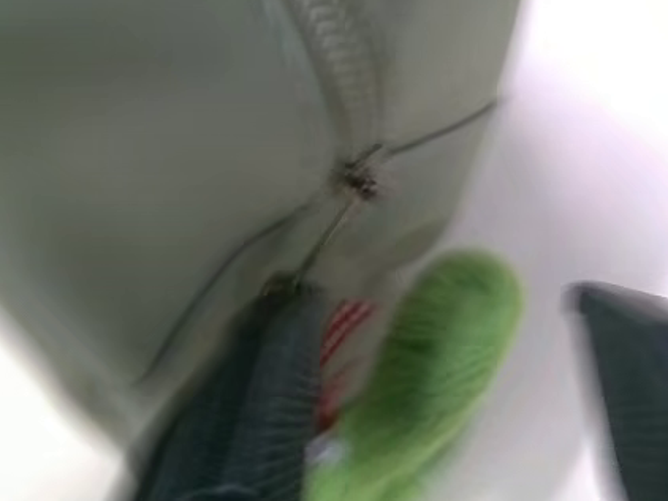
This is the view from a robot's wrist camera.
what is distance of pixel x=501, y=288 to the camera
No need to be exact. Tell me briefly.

The estimated depth of pixel x=501, y=288 from the camera is 6 in.

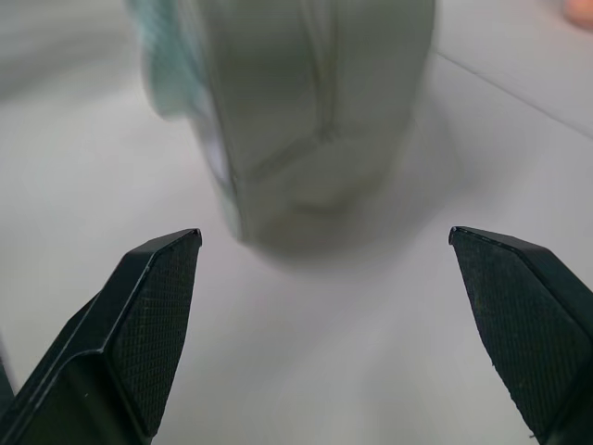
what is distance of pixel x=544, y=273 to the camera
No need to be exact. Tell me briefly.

The estimated depth of pixel x=544, y=273 from the camera is 3 in.

